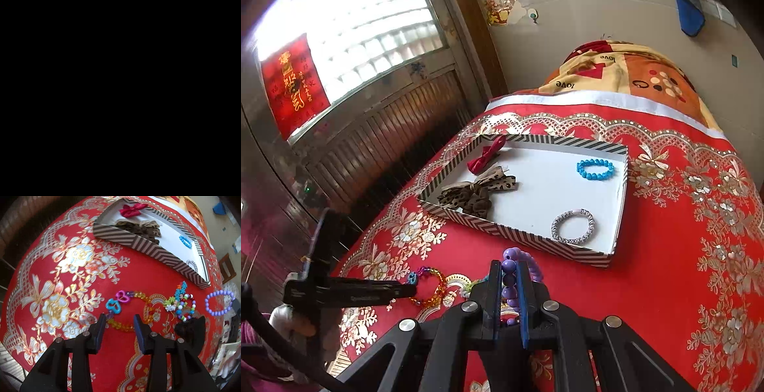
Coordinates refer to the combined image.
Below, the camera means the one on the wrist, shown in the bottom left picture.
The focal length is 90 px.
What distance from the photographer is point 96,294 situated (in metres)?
0.135

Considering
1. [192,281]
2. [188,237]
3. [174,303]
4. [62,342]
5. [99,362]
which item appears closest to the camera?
[62,342]

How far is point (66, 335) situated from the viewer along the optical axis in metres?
0.111

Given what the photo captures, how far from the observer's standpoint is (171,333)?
0.480ft

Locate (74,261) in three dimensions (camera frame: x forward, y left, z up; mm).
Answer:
(138, 76, 57)

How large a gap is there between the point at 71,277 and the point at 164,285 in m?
0.168

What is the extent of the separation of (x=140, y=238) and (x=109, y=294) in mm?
107

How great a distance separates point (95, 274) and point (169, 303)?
0.137m

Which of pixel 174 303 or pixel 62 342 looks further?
pixel 174 303

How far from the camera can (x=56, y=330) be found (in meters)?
0.109

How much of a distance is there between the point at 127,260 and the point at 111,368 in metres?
0.187

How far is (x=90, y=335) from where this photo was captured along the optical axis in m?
0.077

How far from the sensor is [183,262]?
0.473 feet

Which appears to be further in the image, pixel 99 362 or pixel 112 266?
pixel 112 266

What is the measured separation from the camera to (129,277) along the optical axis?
0.152 m

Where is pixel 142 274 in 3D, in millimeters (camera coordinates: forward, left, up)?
(159, -42, 37)

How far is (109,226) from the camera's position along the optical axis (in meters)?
0.123

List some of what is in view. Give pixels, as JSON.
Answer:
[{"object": "amber bead bracelet", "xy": [120, 325]}]
